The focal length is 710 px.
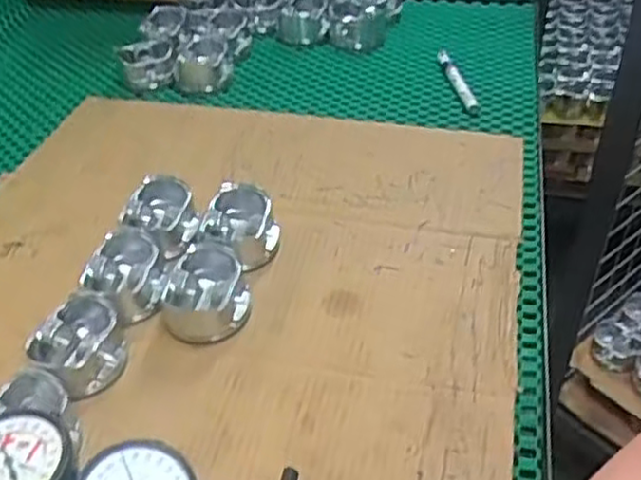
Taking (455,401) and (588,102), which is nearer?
(455,401)

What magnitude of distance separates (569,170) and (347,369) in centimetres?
139.0

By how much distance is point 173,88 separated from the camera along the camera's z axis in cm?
101.7

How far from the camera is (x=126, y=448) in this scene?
0.34 metres

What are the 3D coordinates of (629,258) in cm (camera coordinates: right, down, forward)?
(54.9, 3.3, 128.1)

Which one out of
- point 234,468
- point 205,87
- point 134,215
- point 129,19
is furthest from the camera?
point 129,19

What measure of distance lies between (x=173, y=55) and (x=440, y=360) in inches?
24.67

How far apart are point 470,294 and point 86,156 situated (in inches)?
19.40

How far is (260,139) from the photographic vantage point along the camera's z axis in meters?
0.85

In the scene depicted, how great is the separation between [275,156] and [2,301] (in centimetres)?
33.2

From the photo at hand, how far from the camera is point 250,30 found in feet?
3.60

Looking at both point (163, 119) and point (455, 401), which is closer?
point (455, 401)

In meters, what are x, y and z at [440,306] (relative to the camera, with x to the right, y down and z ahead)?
(0.109, 0.061, 0.653)

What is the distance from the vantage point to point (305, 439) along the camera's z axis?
0.57m

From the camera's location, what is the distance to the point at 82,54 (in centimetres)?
101.8

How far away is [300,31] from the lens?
3.558ft

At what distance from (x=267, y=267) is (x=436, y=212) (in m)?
0.19

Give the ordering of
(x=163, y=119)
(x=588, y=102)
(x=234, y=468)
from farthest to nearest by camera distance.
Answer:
1. (x=588, y=102)
2. (x=163, y=119)
3. (x=234, y=468)

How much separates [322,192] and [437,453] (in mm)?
329

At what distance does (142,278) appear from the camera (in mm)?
659

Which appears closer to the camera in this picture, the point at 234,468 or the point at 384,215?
the point at 234,468

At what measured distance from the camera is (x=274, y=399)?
599mm

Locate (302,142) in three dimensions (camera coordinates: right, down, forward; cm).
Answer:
(-2.2, -11.7, 85.2)
